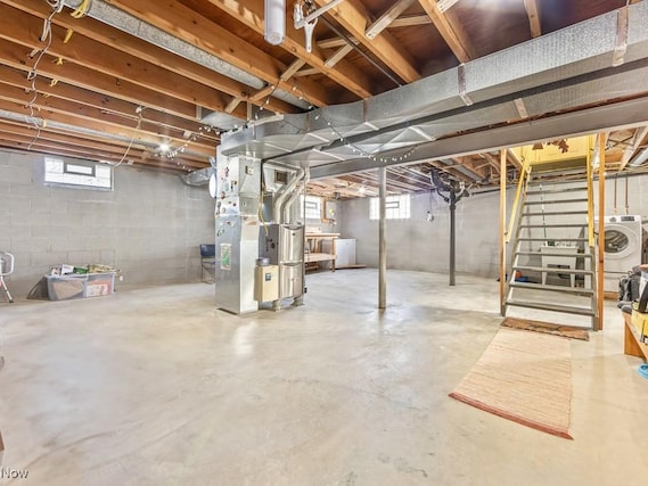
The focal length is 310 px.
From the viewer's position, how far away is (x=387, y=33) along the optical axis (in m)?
2.11

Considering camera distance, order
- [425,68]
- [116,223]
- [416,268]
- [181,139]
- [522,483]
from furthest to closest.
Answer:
1. [416,268]
2. [116,223]
3. [181,139]
4. [425,68]
5. [522,483]

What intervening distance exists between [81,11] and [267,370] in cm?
257

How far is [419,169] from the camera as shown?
229 inches

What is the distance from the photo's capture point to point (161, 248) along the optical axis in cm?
667

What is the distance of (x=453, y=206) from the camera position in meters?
6.44

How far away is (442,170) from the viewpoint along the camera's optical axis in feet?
19.6

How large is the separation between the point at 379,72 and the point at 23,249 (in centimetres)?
618

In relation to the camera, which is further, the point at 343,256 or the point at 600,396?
the point at 343,256

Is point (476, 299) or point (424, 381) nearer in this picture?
point (424, 381)

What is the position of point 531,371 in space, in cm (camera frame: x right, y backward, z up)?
(163, -237, -101)

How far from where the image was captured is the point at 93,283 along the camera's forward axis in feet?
17.3

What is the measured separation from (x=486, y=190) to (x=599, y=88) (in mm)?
6071

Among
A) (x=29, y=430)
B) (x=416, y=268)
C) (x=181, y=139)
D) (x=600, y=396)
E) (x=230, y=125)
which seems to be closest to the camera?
(x=29, y=430)

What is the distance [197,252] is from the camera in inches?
284

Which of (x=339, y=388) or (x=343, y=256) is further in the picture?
(x=343, y=256)

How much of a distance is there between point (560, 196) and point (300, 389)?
296 inches

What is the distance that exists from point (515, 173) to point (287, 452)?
729 cm

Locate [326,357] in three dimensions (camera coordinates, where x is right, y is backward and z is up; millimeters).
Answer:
(23, -2674, -1005)

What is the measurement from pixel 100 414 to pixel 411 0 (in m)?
2.94

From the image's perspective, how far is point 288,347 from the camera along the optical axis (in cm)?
293

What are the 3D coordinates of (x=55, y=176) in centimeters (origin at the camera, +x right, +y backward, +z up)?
(-465, -539, 114)

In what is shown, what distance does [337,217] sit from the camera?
34.4ft
